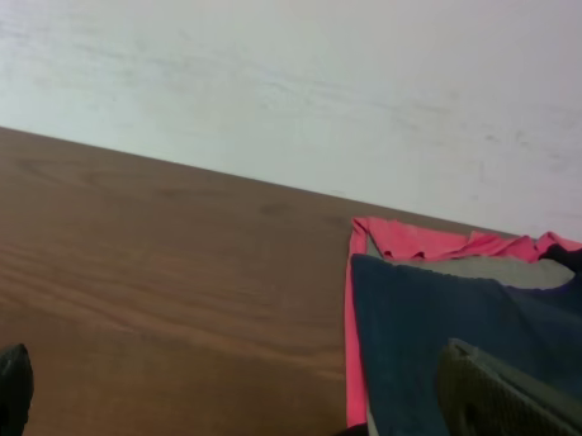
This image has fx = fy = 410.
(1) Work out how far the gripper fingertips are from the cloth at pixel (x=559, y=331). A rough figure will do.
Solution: 41 centimetres.
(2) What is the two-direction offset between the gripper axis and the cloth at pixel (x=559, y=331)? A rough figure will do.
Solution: Right 30 centimetres, then down 17 centimetres.
